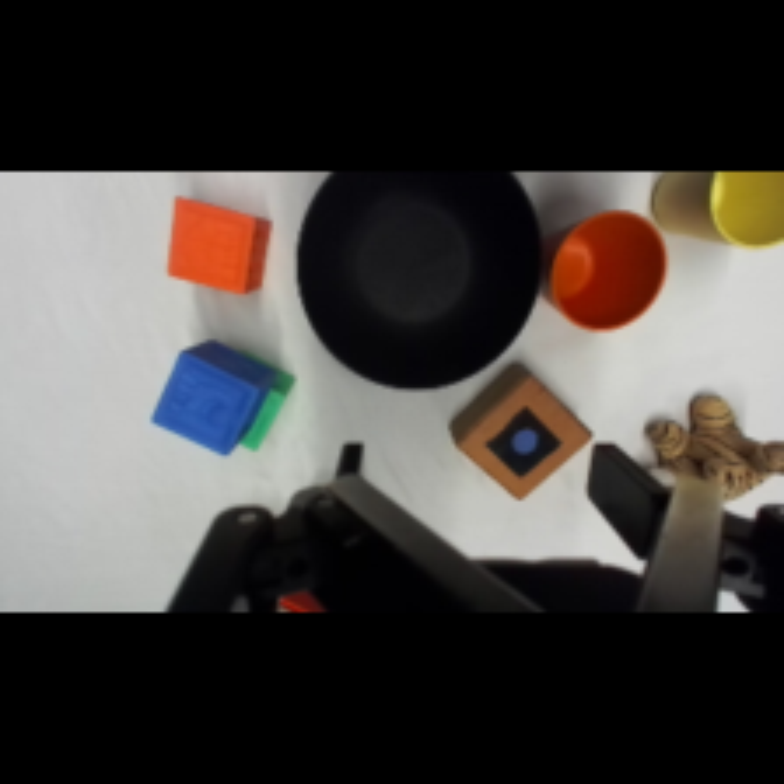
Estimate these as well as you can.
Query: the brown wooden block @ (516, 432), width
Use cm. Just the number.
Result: 9.2
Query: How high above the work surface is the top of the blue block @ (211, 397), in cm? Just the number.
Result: 10.5
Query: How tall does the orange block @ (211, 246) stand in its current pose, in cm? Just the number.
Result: 5.5
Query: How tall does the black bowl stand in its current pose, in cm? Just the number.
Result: 5.7
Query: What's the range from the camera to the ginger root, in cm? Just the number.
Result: 38.6
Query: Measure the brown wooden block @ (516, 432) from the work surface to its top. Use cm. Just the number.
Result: 4.0
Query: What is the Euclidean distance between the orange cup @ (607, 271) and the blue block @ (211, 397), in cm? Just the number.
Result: 31.7
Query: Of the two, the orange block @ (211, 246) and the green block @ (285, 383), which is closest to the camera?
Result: orange block
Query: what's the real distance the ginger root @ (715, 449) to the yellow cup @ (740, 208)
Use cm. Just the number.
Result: 20.5
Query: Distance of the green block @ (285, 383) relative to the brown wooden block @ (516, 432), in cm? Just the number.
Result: 20.4
